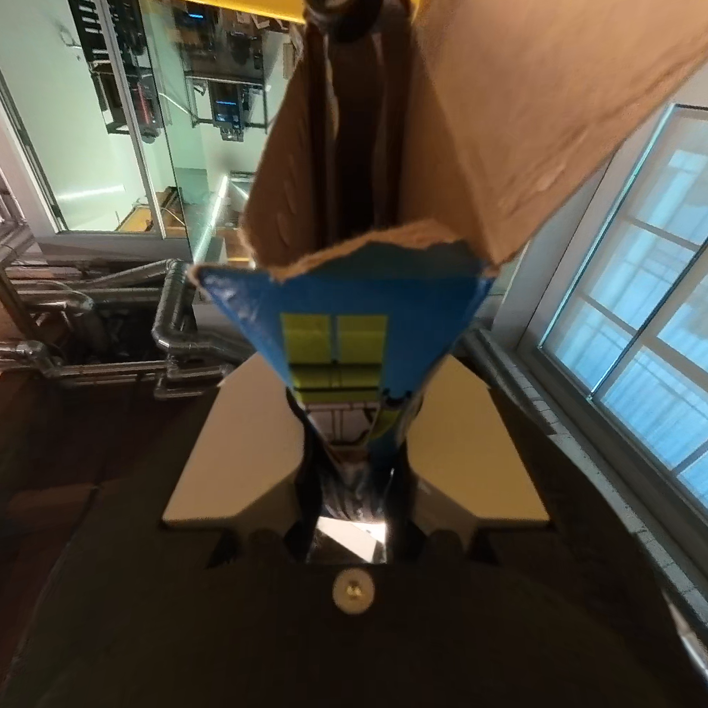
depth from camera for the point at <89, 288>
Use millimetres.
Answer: 3265mm
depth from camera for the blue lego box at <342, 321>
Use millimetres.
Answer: 49mm
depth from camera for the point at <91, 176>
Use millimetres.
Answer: 3737mm
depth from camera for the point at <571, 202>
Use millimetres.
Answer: 2826mm
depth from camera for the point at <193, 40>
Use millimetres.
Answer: 4151mm
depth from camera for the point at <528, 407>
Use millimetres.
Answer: 2736mm
